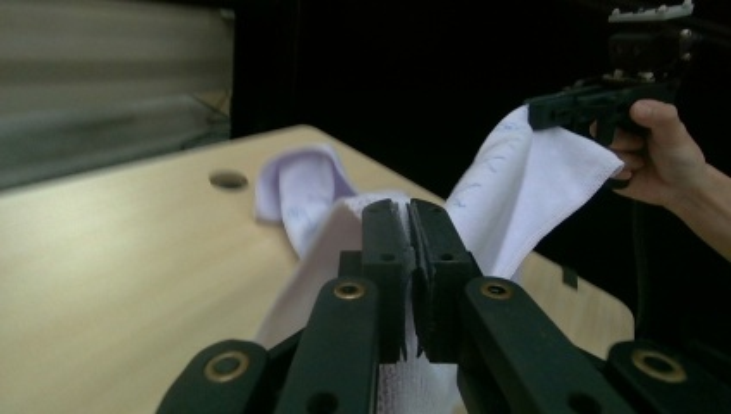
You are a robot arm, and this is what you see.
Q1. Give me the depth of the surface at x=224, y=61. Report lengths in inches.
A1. 69.5 in from the camera.

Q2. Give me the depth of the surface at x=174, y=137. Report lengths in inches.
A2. 71.3 in from the camera.

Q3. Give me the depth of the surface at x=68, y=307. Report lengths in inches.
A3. 11.6 in from the camera.

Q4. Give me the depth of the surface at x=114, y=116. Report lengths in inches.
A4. 69.2 in from the camera.

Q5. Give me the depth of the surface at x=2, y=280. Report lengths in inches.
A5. 11.8 in from the camera.

